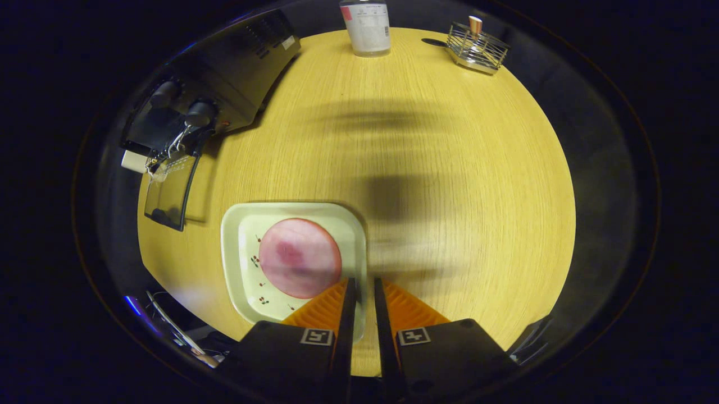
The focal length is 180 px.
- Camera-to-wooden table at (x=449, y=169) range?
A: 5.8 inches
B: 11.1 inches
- A
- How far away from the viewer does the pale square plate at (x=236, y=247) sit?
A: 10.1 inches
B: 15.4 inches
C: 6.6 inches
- C
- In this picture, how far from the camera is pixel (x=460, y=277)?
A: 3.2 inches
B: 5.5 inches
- B
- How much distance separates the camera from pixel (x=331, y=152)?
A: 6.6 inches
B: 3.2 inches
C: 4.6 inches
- A
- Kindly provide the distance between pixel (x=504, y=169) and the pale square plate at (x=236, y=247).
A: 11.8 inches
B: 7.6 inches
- A
